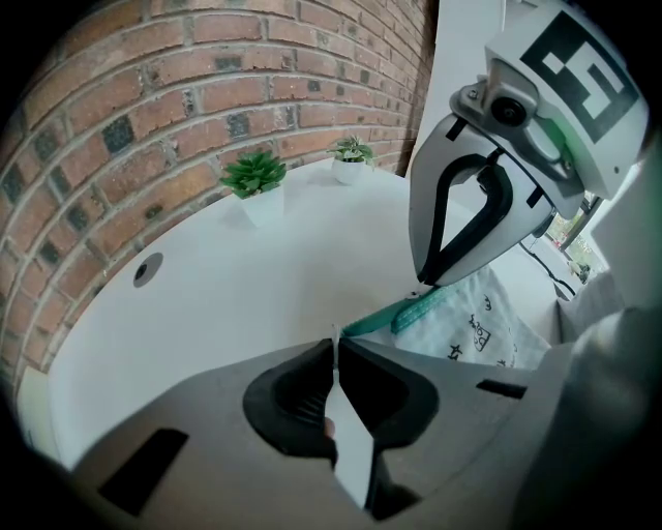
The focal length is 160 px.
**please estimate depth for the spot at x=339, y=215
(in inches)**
around 8.2 in

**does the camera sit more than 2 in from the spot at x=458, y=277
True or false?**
true

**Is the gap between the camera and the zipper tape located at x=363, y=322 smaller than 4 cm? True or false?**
false

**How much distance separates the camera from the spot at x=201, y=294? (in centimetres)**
around 12.7 cm

